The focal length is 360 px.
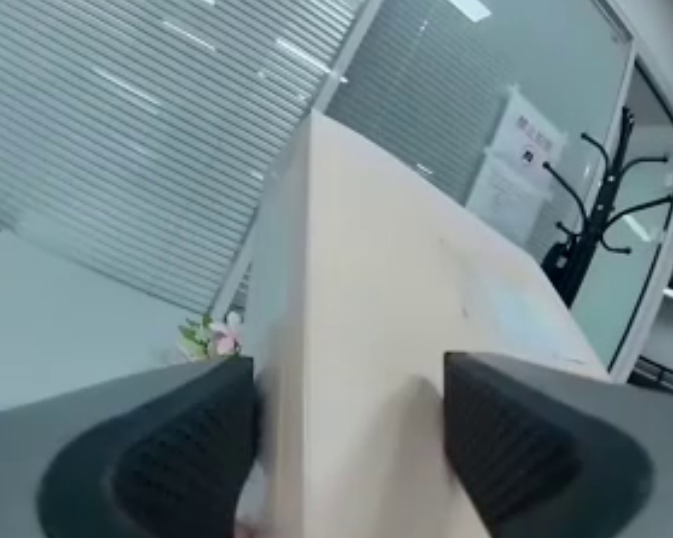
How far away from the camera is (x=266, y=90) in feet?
2.514

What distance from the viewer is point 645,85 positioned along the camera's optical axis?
1.259 m

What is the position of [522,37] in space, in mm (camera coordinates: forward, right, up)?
(931, 614, 720)

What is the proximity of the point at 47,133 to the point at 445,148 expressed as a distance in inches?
39.88

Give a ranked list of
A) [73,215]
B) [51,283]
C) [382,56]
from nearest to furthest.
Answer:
[51,283], [73,215], [382,56]

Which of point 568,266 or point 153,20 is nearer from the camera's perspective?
point 153,20

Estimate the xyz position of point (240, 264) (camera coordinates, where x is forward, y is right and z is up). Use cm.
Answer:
(86.7, -23.0, 0.7)

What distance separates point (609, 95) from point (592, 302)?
92.3 centimetres

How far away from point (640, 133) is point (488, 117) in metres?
1.052

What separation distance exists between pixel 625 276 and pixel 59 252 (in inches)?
87.12

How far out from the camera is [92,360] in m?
0.530

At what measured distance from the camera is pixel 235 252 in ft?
2.849

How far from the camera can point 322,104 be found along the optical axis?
2.646 ft

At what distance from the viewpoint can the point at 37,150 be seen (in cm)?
64.6

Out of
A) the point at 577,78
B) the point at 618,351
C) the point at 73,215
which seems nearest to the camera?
the point at 73,215

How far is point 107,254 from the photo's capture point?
2.538 feet

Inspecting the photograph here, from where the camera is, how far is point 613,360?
169.3 cm

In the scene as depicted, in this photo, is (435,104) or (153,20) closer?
(153,20)

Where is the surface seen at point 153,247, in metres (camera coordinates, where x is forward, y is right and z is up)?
(0.803, -0.425, 0.036)

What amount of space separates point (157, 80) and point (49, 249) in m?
0.464

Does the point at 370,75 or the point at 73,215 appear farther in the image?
the point at 370,75

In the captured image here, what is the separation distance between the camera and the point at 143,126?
707 mm

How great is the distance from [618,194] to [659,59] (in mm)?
724
